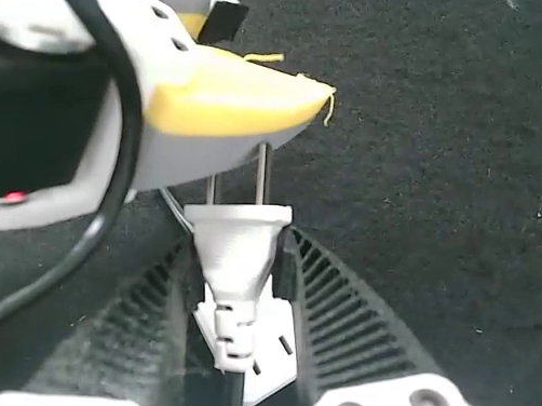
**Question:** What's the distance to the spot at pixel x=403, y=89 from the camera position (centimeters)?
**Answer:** That's 23.7 cm.

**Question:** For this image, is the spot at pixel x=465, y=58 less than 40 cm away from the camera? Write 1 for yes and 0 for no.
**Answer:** 1

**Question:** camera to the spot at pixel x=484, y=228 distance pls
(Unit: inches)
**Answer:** 8.2 in or so.

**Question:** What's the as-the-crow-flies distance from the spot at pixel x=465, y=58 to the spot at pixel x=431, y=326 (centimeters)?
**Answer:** Somewhere around 14.0 cm.

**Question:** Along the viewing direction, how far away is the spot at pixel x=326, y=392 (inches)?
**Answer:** That's 3.1 in.

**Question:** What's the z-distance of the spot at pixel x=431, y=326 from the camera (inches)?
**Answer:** 7.4 in, roughly.

